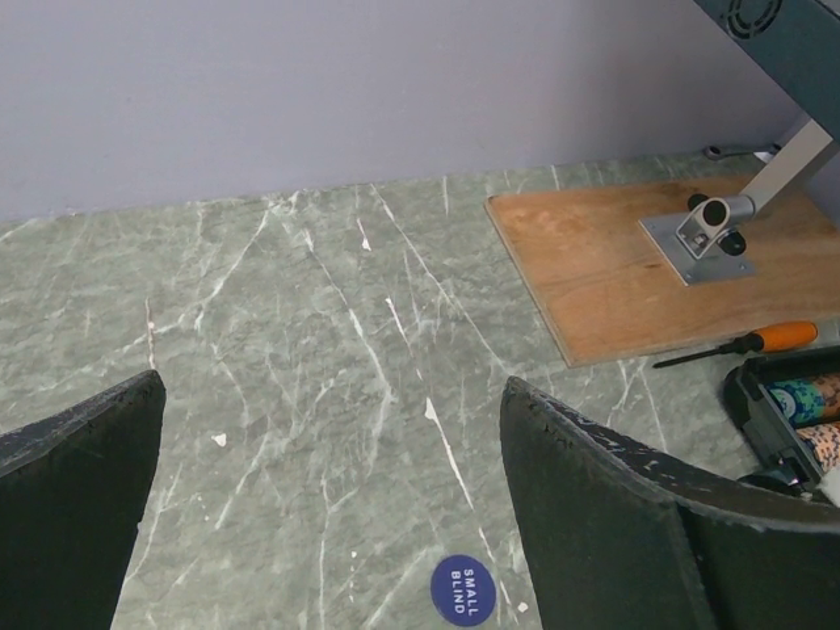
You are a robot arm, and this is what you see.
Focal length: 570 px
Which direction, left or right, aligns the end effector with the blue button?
Right.
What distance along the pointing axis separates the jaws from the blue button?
29 mm.
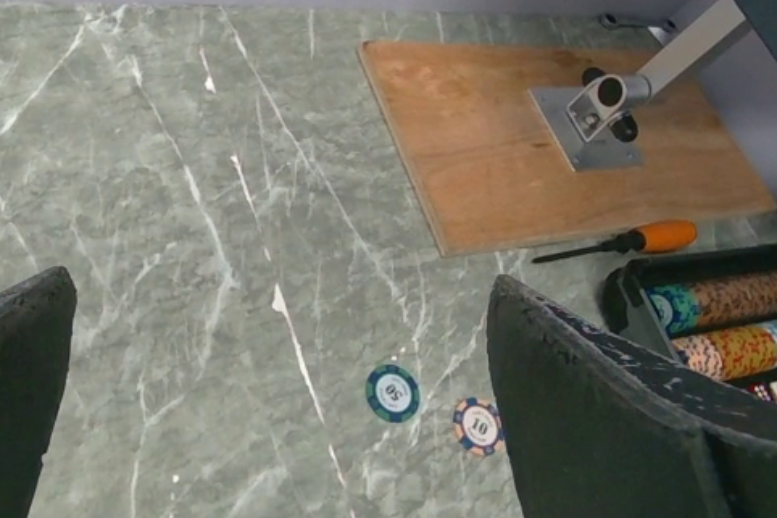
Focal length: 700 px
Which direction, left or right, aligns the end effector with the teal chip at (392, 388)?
Right.
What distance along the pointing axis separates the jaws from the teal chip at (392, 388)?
125 mm.
